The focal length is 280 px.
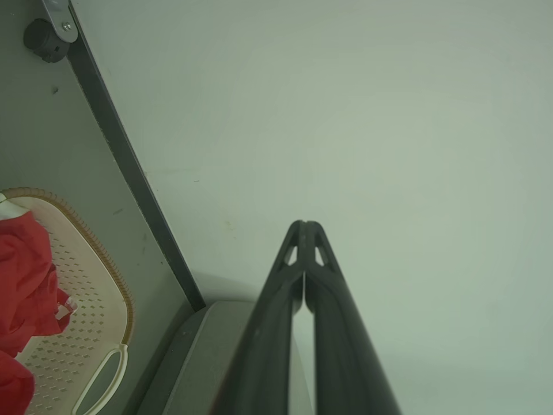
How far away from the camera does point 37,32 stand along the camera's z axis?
1.566 ft

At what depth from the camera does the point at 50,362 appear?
1.406 feet

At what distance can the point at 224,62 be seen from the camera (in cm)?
52.0

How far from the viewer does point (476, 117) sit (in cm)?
47.6

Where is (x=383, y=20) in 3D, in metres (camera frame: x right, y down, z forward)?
(0.175, -0.304, 0.436)

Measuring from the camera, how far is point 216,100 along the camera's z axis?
560mm

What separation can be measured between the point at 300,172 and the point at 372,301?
0.454 m

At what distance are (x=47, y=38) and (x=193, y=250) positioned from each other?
0.529 metres

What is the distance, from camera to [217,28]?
494 mm

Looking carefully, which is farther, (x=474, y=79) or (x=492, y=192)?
(x=492, y=192)

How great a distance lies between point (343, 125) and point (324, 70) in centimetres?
10.4

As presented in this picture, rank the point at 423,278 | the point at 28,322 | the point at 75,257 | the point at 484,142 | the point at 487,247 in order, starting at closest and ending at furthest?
the point at 28,322 < the point at 75,257 < the point at 484,142 < the point at 487,247 < the point at 423,278

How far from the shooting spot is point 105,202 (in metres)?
0.638

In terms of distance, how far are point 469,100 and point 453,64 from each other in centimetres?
7.1

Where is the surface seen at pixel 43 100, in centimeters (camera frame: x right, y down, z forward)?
(-41.2, -19.0, 51.7)

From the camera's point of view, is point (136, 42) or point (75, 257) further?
point (136, 42)

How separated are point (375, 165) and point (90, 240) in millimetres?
516

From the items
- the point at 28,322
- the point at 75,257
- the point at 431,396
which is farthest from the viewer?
the point at 431,396

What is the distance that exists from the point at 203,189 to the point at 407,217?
48.3cm

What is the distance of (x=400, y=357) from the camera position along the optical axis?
2.931 ft

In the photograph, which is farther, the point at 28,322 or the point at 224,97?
the point at 224,97

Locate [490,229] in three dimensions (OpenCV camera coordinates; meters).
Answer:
(0.497, 0.049, 0.583)

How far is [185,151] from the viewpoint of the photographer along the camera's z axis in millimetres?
631
